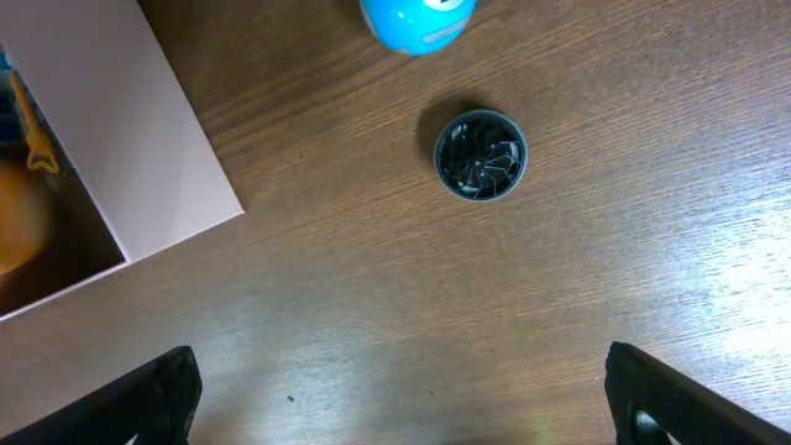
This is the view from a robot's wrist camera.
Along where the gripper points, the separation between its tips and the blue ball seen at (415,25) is 14.4 cm.
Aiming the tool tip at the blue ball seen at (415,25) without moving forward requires 1.1 cm to the right and 7.7 cm up.
